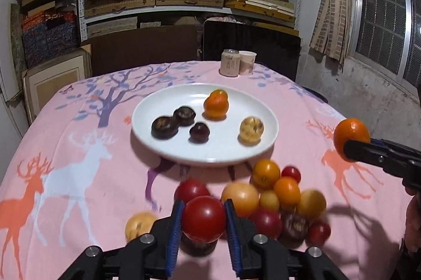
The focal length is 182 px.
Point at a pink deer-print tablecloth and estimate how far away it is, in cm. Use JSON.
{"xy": [72, 202], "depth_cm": 19.2}
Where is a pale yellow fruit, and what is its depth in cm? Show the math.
Pixel: (251, 130)
Edges: (247, 146), (254, 116)
Size in the image = sqrt((254 - 247)^2 + (146 - 116)^2) = 31 px
True size ≈ 4.9 cm
Distance from the camera = focal length * true size / size in the image = 182 * 4.9 / 31 = 28.8 cm
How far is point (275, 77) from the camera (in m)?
0.593
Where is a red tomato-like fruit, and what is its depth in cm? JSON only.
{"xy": [203, 221], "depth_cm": 10.1}
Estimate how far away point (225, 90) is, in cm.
39.2
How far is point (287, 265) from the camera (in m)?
0.062
